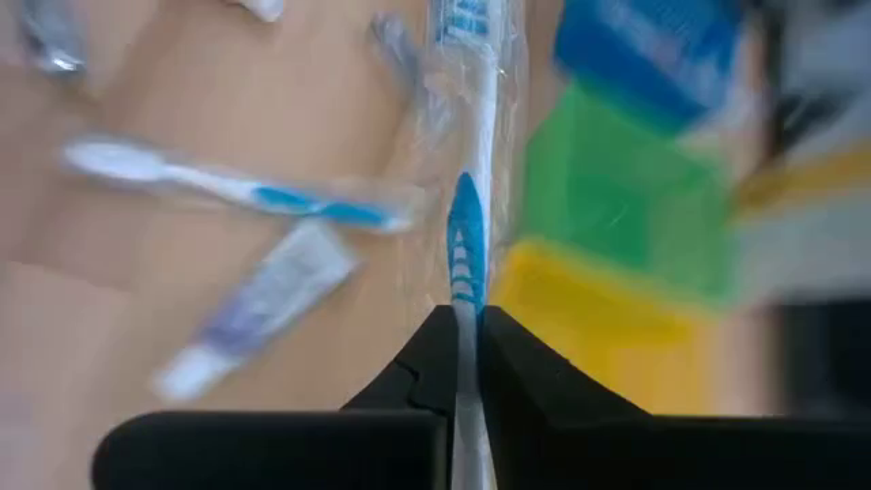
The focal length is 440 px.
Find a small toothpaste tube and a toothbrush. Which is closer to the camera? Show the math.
Small toothpaste tube: pixel (309, 264), depth ≈ 22.5 cm
Toothbrush: pixel (104, 157), depth ≈ 18.9 cm
Compare the depths: 18.9 < 22.5
Closer to the camera: toothbrush
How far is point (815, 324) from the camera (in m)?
0.395
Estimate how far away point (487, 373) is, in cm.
8.8
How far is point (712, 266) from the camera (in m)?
0.301
